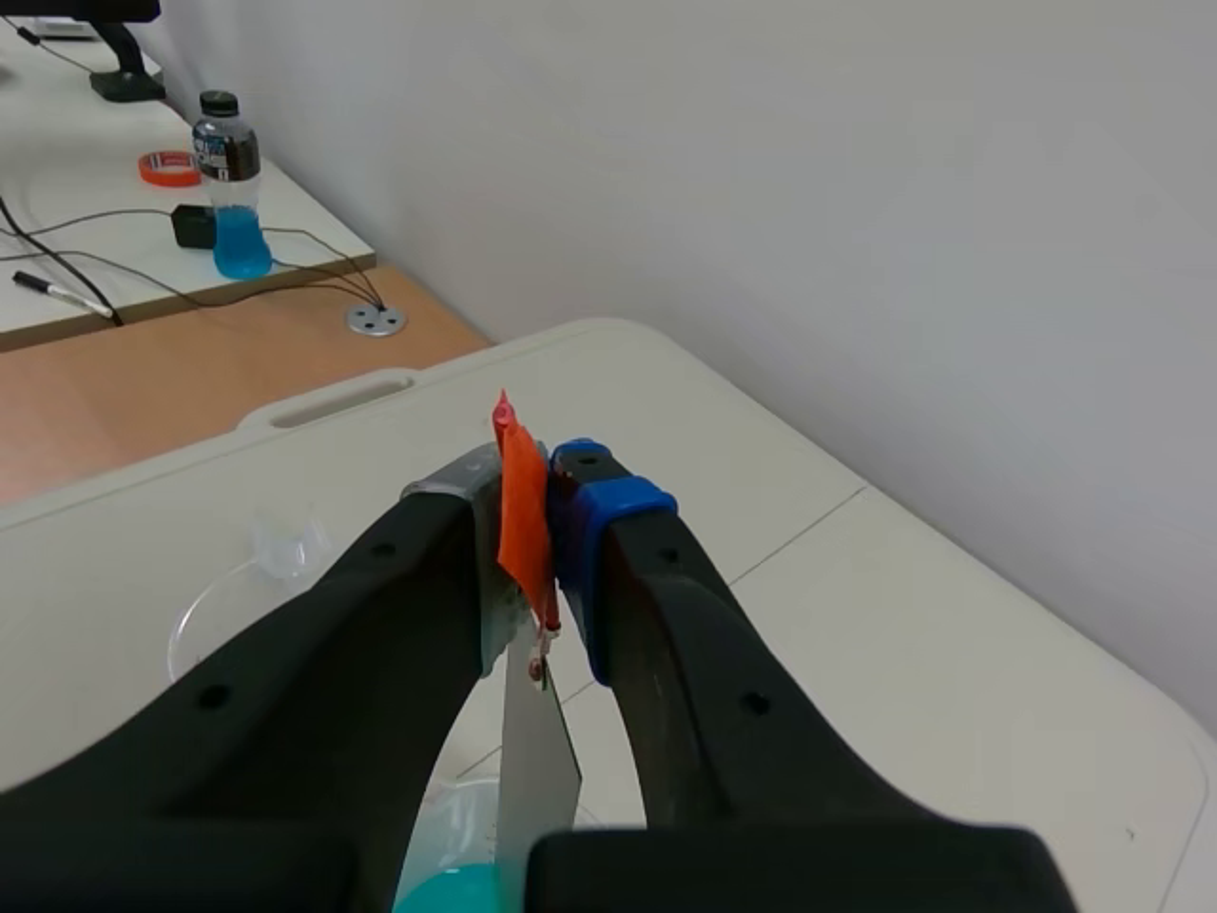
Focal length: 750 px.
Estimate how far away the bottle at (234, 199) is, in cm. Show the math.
Real size ~ 22.2 cm
Opposite edges: (217, 92), (248, 278)
Apparent size = sqrt((248 - 217)**2 + (278 - 92)**2) = 189 px
Depth = focal length * real size / apparent size = 750 * 22.2 / 189 = 88.1 cm
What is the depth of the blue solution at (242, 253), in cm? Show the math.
Real size ~ 8.8 cm
Opposite edges: (242, 208), (242, 278)
Apparent size = 278 - 208 = 70 px
Depth = focal length * real size / apparent size = 750 * 8.8 / 70 = 94.3 cm
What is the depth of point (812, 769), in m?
0.059
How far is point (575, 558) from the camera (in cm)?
10.9
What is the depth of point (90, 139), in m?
1.143
